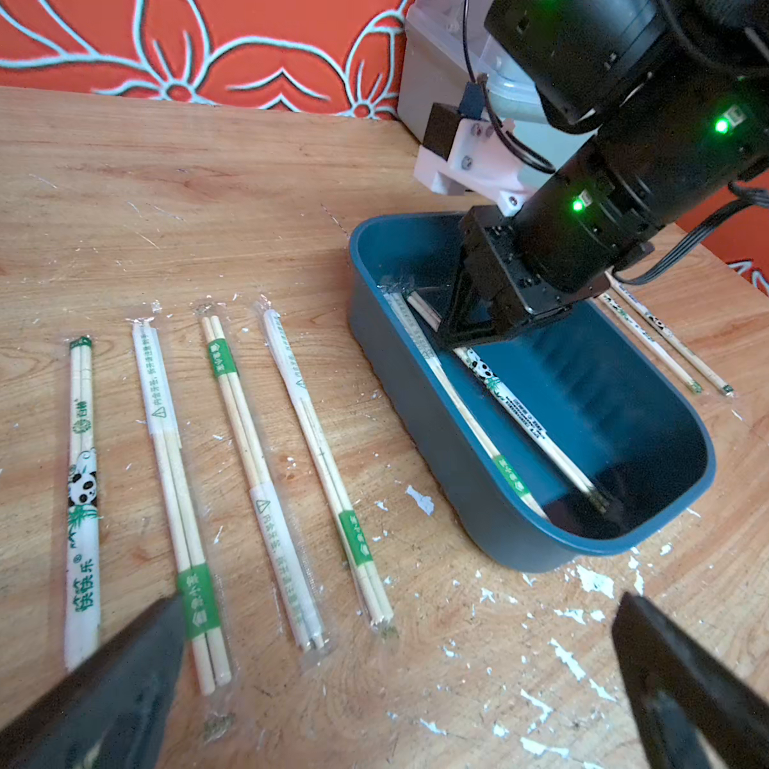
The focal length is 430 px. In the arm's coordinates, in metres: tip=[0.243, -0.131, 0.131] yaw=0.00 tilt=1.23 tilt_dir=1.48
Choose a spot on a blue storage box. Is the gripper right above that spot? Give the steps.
Blue storage box: pixel (612, 409)
Where the gripper would land: (319, 703)
Gap right in the image: about 0.185 m
Gap up in the image: about 0.163 m
Image right, in the arm's axes = (cos(yaw), sin(yaw)) = (cos(0.00), sin(0.00)) = (1.000, 0.000)
Image up, in the arm's axes = (-sin(yaw), cos(yaw)) = (0.000, 1.000)
Move = gap right * image right + gap up * image up = 0.185 * (1.000, 0.000) + 0.163 * (0.000, 1.000) = (0.185, 0.163) m
Goal = tip + move = (0.243, -0.131) + (0.185, 0.163) = (0.428, 0.032) m
Distance to move = sqrt(0.185^2 + 0.163^2) = 0.247 m
Lined up (within 0.02 m)? 0.247 >= 0.02, so no
